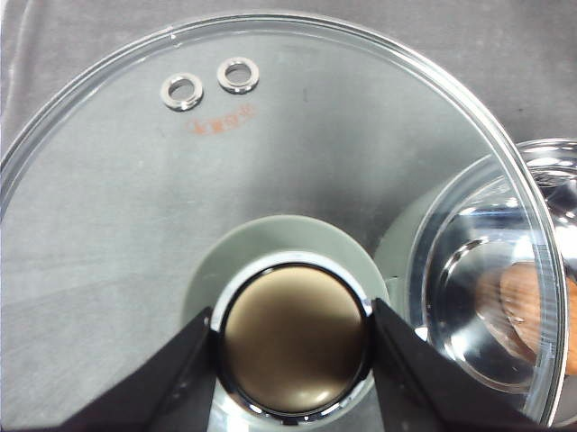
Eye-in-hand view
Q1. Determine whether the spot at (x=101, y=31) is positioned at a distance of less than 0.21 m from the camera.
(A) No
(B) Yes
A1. A

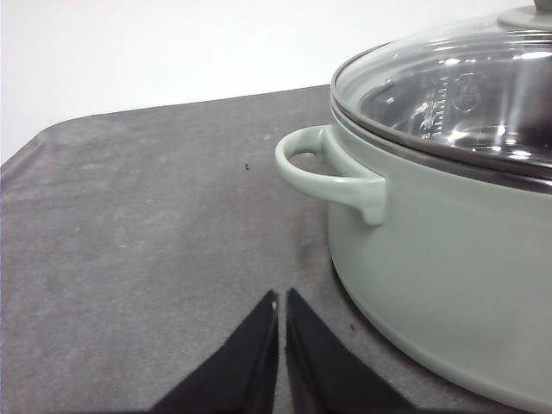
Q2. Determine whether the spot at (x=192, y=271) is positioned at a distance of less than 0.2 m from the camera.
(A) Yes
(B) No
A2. B

